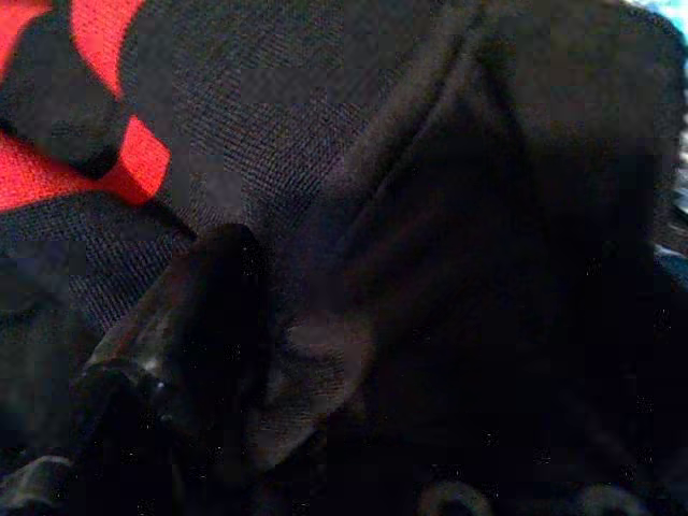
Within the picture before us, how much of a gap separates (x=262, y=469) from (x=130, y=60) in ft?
0.279

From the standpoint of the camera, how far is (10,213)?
0.087m

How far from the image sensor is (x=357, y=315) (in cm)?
8.6

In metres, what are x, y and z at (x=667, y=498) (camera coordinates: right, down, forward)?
(0.047, 0.035, 0.062)

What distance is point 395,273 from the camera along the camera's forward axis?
8.6 centimetres

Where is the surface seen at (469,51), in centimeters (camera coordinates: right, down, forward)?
(2.5, -3.9, 8.5)

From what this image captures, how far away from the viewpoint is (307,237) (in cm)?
8.5

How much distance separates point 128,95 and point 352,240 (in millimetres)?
57

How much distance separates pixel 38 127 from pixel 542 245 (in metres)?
0.116

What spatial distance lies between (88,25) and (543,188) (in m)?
0.103

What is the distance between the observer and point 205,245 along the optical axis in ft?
0.258

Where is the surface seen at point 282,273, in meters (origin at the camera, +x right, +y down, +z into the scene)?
(-0.012, 0.004, 0.088)

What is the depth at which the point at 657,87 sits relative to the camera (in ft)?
0.275

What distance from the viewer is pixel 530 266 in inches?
3.55

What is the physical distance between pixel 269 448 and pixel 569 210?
0.076 metres

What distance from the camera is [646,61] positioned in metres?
0.085

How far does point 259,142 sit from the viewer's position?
0.082 metres

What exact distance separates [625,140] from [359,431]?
7.8 cm
